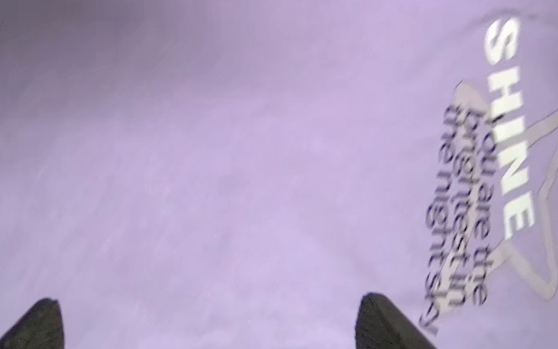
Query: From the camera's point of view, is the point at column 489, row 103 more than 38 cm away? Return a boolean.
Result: false
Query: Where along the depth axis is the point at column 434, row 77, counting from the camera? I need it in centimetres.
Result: The camera is 26.8 cm from the point at column 434, row 77.
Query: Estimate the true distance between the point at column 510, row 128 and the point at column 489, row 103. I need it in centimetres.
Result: Approximately 2.8 cm.
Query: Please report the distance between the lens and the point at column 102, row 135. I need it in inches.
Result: That's 6.4 in.
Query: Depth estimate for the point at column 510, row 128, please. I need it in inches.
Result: About 12.4 in from the camera.
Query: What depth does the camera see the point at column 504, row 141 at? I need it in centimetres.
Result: 31.4 cm from the camera.
